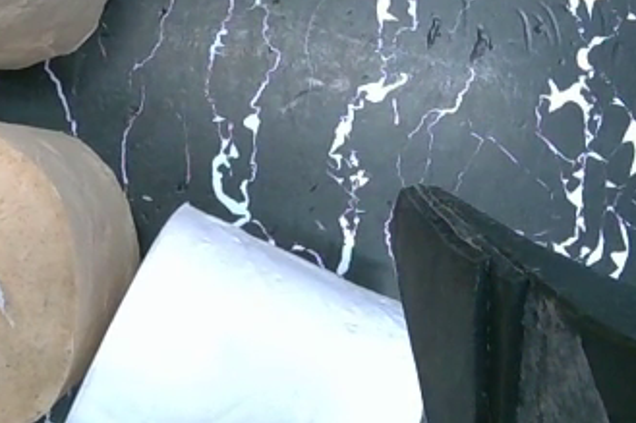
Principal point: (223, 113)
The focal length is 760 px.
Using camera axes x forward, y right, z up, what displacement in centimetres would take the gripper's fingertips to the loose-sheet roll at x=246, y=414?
(8.1, 1.5, -7.5)
